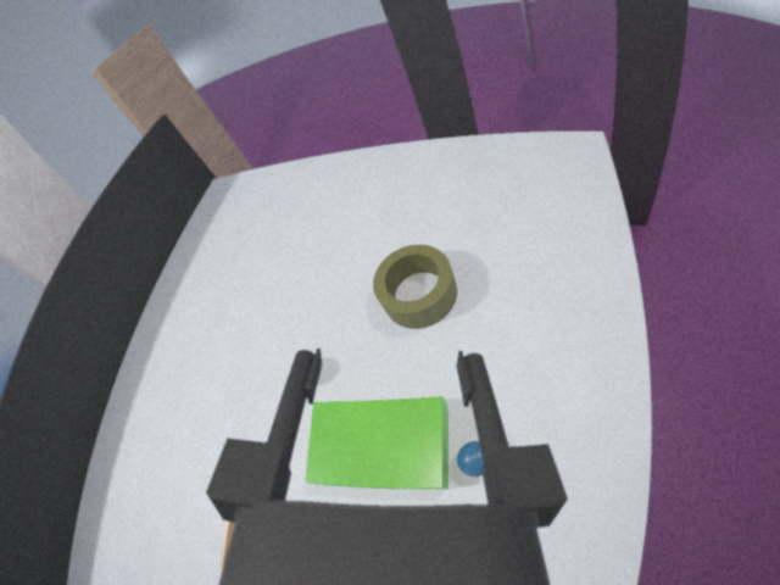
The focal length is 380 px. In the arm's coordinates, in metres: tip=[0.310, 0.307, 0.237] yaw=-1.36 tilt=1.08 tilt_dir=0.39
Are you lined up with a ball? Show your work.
Ball: pixel (471, 460)
Going straight down, the gripper lands at: (467, 446)
Offset right in the image ≈ 0.005 m
Offset up in the image ≈ -0.016 m
Image right, in the arm's axes = (cos(yaw), sin(yaw)) = (cos(-1.36), sin(-1.36)) = (0.209, -0.978)
Image up, in the arm's axes = (-sin(yaw), cos(yaw)) = (0.978, 0.209)
Move = offset right × image right + offset up × image up = 0.005 × (0.209, -0.978) + (-0.016) × (0.978, 0.209) = (-0.015, -0.008) m
Target = tip + move = (0.310, 0.307) + (-0.015, -0.008) = (0.295, 0.299) m
Distance to move = √((-0.015)² + (-0.008)²) = 0.017 m
Lined up (within 0.02 m)? 0.017 < 0.02, so yes
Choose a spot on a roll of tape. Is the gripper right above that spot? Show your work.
Roll of tape: pixel (406, 268)
Going straight down, the gripper lands at: (467, 446)
Offset right in the image ≈ -0.074 m
Offset up in the image ≈ 0.262 m
Image right, in the arm's axes = (cos(yaw), sin(yaw)) = (cos(-1.36), sin(-1.36)) = (0.209, -0.978)
Image up, in the arm's axes = (-sin(yaw), cos(yaw)) = (0.978, 0.209)
Move = offset right × image right + offset up × image up = -0.074 × (0.209, -0.978) + 0.262 × (0.978, 0.209) = (0.241, 0.127) m
Target = tip + move = (0.310, 0.307) + (0.241, 0.127) = (0.551, 0.434) m
Distance to move = √(0.241² + 0.127²) = 0.272 m
Lined up (within 0.02 m)? 0.272 ≥ 0.02, so no
